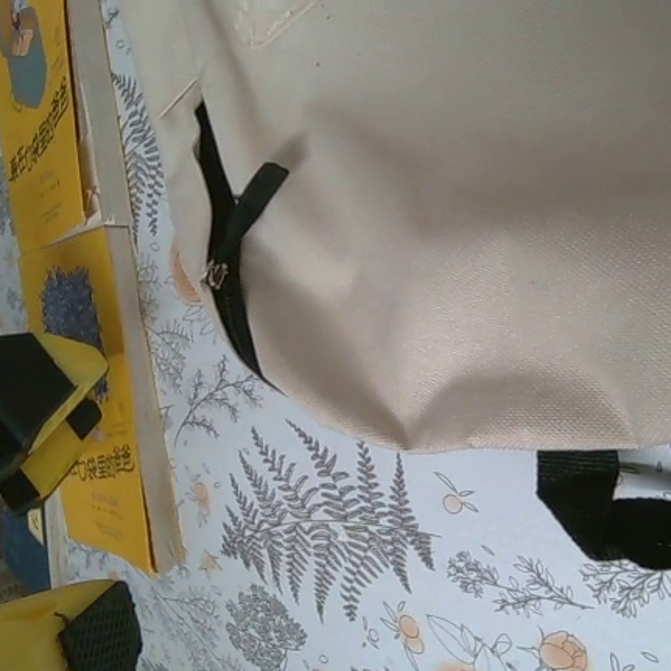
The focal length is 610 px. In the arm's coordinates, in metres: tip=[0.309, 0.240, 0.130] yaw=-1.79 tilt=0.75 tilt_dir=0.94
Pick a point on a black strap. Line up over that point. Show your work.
Black strap: at (662, 506)
Spot straight below the gripper: (660, 442)
Offset right in the picture ≈ 0.005 m
Offset up in the picture ≈ -0.016 m
Picture right, in the arm's axes = (cos(yaw), sin(yaw)) = (cos(-1.79), sin(-1.79)) = (-0.217, -0.976)
Picture up, in the arm's axes = (-sin(yaw), cos(yaw)) = (0.976, -0.217)
Move = offset right × picture right + offset up × picture up = 0.005 × (-0.217, -0.976) + (-0.016) × (0.976, -0.217) = (-0.017, -0.001) m
Target = tip + move = (0.309, 0.240) + (-0.017, -0.001) = (0.292, 0.239) m
Distance to move = √((-0.017)² + (-0.001)²) = 0.017 m
Lined up before moving (within 0.02 m)? 0.017 < 0.02, so yes
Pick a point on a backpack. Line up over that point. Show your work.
Backpack: at (556, 204)
Spot straight below the gripper: (660, 442)
Offset right in the picture ≈ -0.017 m
Offset up in the picture ≈ 0.067 m
Picture right, in the arm's axes = (cos(yaw), sin(yaw)) = (cos(-1.79), sin(-1.79)) = (-0.217, -0.976)
Picture up, in the arm's axes = (-sin(yaw), cos(yaw)) = (0.976, -0.217)
Move = offset right × picture right + offset up × picture up = -0.017 × (-0.217, -0.976) + 0.067 × (0.976, -0.217) = (0.069, 0.002) m
Target = tip + move = (0.309, 0.240) + (0.069, 0.002) = (0.378, 0.242) m
Distance to move = √(0.069² + 0.002²) = 0.069 m
Lined up before moving (within 0.02 m)? 0.069 ≥ 0.02, so no
